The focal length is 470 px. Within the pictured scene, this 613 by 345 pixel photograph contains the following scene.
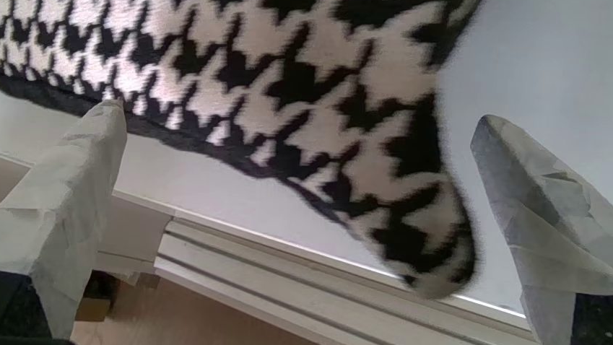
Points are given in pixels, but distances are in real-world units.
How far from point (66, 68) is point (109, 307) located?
83.6 centimetres

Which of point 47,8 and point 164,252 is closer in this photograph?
point 47,8

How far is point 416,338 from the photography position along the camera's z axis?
57.1 centimetres

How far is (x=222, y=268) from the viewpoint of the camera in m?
0.698

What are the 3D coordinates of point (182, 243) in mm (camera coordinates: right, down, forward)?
(-204, 115, 737)

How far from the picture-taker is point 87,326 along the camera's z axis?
0.890 metres

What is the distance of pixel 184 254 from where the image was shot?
731 mm

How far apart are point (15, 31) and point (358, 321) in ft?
1.732

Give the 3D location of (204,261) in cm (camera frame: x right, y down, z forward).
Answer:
(-16.2, 13.8, 71.3)

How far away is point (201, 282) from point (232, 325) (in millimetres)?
101

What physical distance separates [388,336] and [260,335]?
0.233 metres

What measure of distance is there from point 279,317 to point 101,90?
53.6 cm

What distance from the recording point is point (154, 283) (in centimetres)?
82.4

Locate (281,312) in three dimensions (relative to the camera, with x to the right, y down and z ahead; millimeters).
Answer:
(-38, 191, 643)

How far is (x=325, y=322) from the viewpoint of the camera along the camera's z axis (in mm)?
616

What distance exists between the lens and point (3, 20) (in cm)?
16.4

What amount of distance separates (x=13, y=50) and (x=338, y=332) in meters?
0.526

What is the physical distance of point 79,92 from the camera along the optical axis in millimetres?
165

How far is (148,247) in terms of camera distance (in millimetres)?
737
